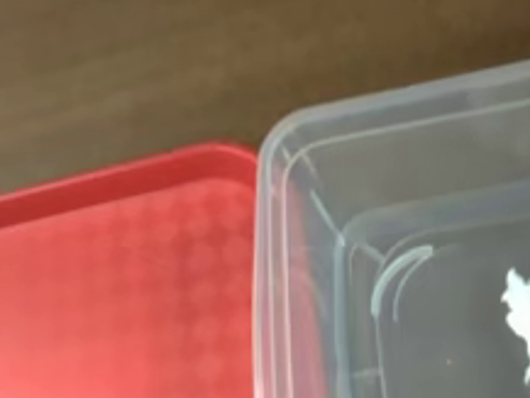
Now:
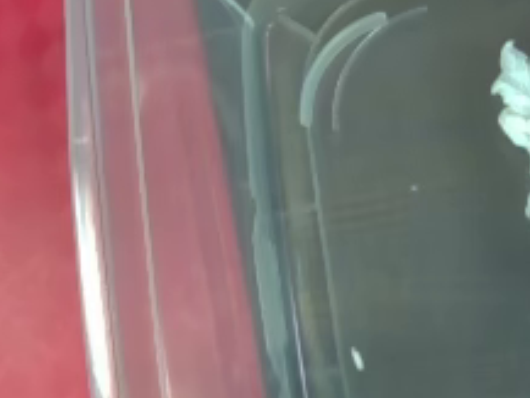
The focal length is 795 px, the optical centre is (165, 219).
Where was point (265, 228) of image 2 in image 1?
[343, 382]
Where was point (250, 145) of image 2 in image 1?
[335, 324]
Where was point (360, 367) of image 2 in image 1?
out of view
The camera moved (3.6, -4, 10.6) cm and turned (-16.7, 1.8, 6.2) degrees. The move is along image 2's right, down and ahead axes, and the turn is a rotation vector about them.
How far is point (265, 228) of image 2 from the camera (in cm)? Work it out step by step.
Match in image 1: (343, 382)
Lens distortion: small
With the camera's turn undone = (343, 382) rotated by (16.7, -1.8, -6.2) degrees = (318, 130)
Parallax in y = 130 - 228 = -98 px
Pixels from centre = 130 - 219 = -89 px
Depth = (focal length * move down - pixels from centre * move ahead) / parallax = (795 * (-4) - (-89) * 10.6) / (-98) = (-3180 - (-943.4)) / (-98) = -2236.6 / (-98) = 22.8 cm
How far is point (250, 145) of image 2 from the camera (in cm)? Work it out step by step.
Match in image 1: (335, 324)
Lens distortion: small
With the camera's turn undone = (335, 324) rotated by (16.7, -1.8, -6.2) degrees = (308, 73)
Parallax in y = 73 - 145 = -72 px
Pixels from centre = 73 - 219 = -146 px
Depth = (focal length * move down - pixels from centre * move ahead) / parallax = (795 * (-4) - (-146) * 10.6) / (-72) = (-3180 - (-1547.6)) / (-72) = -1632.4 / (-72) = 22.7 cm
